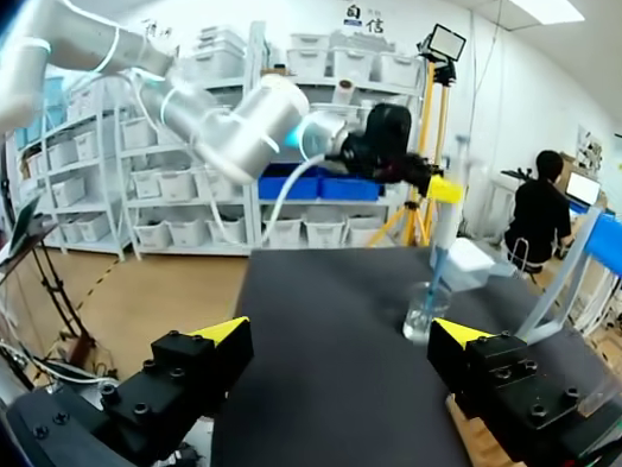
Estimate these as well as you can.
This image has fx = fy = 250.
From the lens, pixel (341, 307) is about 0.441m away.
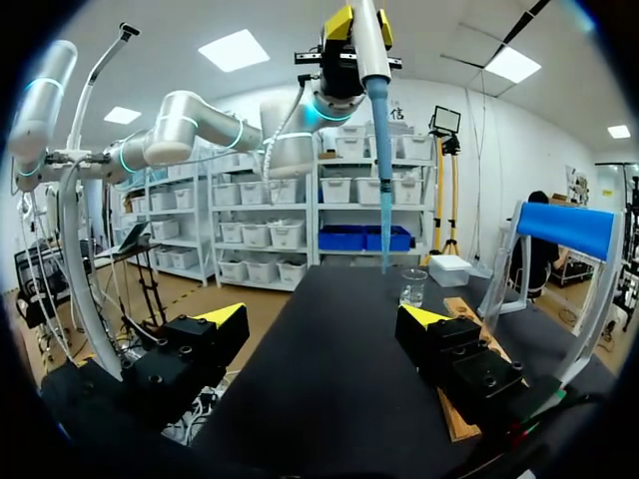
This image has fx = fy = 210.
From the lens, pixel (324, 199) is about 1.949m away.
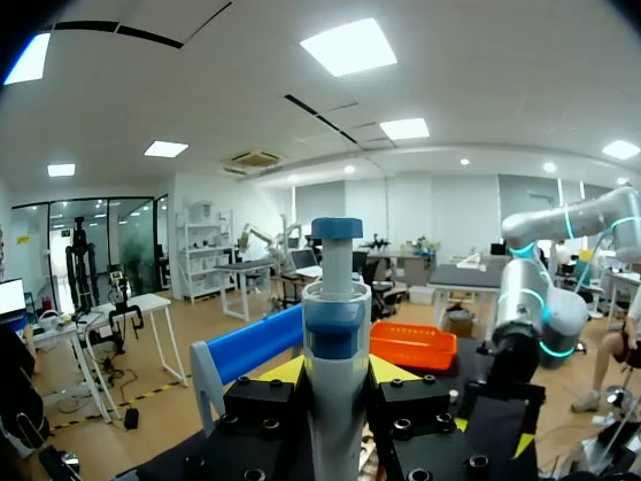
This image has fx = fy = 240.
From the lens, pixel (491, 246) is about 4.101m away.
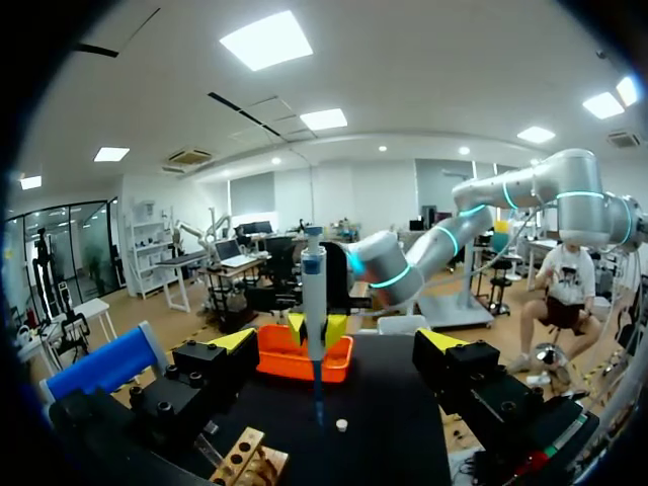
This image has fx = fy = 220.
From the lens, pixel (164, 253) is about 3.702m away.
